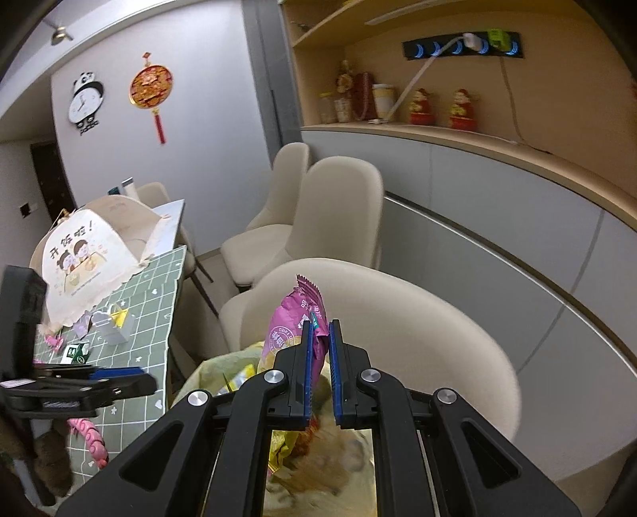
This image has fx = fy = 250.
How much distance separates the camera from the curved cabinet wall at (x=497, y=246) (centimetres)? 41.8
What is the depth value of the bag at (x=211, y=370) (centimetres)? 26.7
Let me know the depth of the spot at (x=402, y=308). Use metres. 0.206
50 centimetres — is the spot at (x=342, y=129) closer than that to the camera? no
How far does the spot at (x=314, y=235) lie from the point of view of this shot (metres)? 0.817
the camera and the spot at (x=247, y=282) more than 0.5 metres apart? yes
